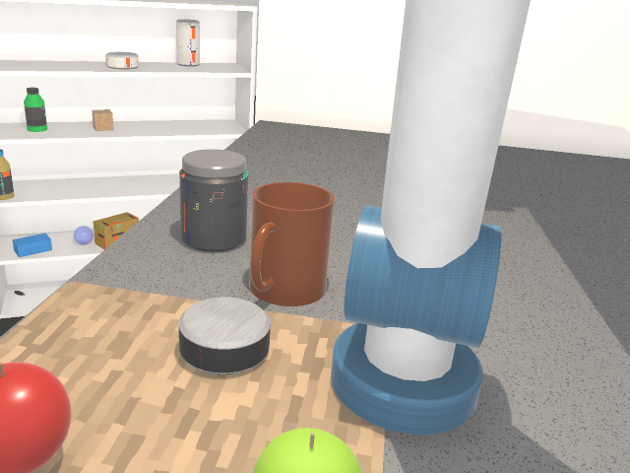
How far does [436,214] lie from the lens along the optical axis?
1.339 ft

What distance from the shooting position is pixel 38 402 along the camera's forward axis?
375 mm

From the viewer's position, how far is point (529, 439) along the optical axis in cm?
48.0

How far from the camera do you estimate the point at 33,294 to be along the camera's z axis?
175.3 centimetres

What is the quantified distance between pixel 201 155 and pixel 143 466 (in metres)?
0.423

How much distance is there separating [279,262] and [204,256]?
153 mm

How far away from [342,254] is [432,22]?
17.58 inches

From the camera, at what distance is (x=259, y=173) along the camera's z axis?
3.450 feet

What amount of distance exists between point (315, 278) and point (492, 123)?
30.4cm

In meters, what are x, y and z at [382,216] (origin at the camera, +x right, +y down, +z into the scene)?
(0.051, -0.015, 0.449)

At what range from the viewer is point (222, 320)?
0.533m

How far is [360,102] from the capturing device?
4.535 feet

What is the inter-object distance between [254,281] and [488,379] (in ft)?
0.798

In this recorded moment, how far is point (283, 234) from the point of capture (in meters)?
0.603

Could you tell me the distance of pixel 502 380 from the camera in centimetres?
54.8

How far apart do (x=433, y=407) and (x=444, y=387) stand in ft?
0.076

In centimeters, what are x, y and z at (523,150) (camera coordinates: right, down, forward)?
(46.9, -19.5, 134.2)

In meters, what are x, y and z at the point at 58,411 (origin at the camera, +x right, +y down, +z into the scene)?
(-0.174, 0.118, 0.385)
